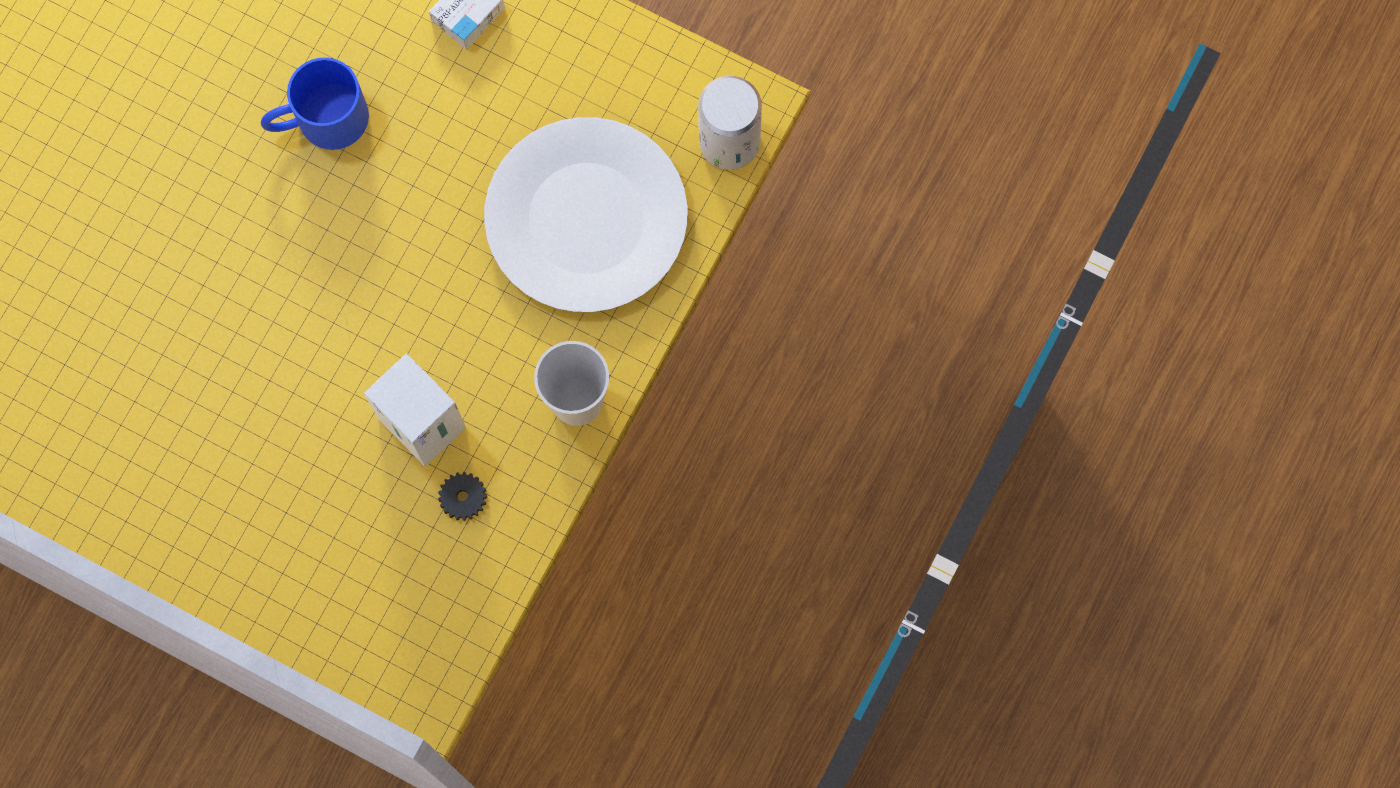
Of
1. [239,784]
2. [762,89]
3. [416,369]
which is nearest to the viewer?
[416,369]

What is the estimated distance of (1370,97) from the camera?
3.66 m

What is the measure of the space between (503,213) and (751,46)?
931 mm

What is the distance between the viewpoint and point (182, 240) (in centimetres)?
285.6

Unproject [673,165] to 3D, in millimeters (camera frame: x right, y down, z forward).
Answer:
(-28, -245, 2850)

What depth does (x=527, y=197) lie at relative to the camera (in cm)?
285.8

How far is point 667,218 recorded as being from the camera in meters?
2.84

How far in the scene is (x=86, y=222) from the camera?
2.86 metres

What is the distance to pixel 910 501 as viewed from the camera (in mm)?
3537

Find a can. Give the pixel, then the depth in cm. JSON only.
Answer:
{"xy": [729, 122], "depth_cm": 275.3}

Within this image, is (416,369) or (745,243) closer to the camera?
(416,369)

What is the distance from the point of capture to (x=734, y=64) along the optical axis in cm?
289.7

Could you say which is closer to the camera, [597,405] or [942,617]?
[597,405]

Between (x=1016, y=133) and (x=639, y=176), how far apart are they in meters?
0.95

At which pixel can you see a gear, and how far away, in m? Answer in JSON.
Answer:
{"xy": [458, 487], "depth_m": 2.782}

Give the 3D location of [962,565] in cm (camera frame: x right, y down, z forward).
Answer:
(34.7, 22.7, 351.7)

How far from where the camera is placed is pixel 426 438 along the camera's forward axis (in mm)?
2711

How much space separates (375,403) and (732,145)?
1.513 ft

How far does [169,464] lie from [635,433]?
0.90m
